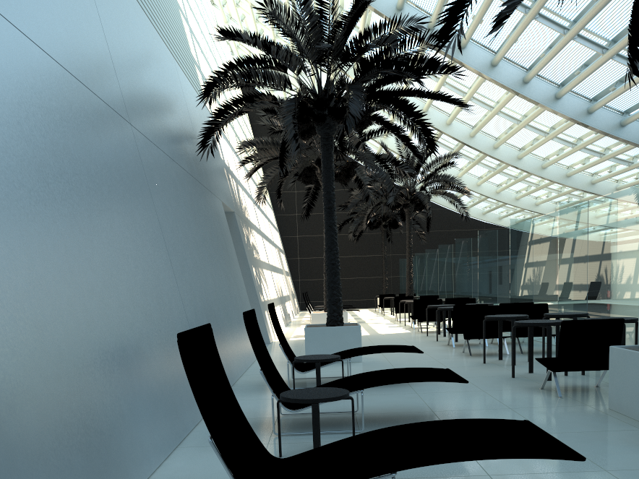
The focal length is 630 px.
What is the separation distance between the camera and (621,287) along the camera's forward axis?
9.71 meters

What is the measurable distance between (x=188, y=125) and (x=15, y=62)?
7452 mm

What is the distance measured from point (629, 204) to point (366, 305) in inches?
1059

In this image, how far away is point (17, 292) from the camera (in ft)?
11.2

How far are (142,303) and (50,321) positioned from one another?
194 centimetres

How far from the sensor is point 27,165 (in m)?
4.12

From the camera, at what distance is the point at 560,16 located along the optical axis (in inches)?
589

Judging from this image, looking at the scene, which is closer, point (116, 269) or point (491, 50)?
point (116, 269)

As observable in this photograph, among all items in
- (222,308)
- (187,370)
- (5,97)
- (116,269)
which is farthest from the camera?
(222,308)

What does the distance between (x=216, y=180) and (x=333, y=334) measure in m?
4.65

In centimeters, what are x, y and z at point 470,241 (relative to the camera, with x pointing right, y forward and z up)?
(460, 1956, -9)

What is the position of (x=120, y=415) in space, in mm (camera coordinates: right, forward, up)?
(-1392, 4263, -1210)

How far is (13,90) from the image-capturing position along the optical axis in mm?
4317

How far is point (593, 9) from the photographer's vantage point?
13.5 m

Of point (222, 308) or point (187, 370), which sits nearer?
point (187, 370)

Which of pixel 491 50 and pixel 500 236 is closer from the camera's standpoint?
pixel 500 236

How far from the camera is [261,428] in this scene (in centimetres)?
594

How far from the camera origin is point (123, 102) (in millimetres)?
7348

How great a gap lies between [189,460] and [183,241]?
154 inches

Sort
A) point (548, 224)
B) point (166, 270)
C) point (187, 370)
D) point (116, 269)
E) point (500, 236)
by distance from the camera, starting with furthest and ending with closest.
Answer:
point (500, 236)
point (548, 224)
point (166, 270)
point (116, 269)
point (187, 370)

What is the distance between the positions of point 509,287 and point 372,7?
323 inches

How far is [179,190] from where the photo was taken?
9.14 metres

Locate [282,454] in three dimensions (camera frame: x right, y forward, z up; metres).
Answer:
(-0.30, 4.94, -1.74)
